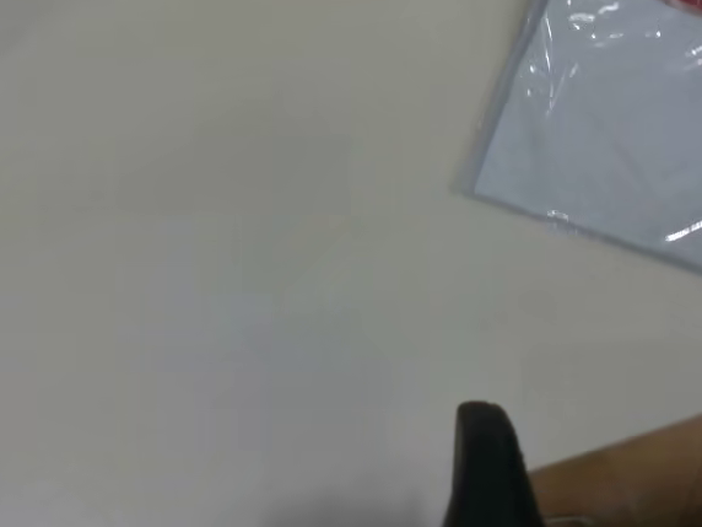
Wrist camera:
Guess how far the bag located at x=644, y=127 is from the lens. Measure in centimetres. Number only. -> 59.7
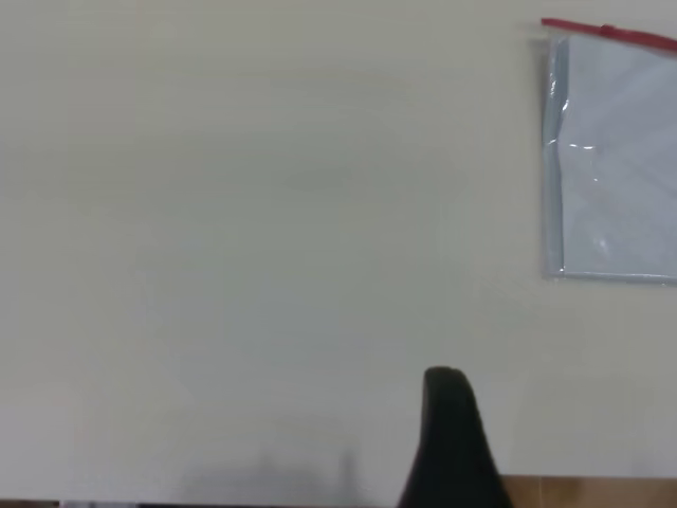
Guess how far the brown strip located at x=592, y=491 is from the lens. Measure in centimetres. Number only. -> 46.6
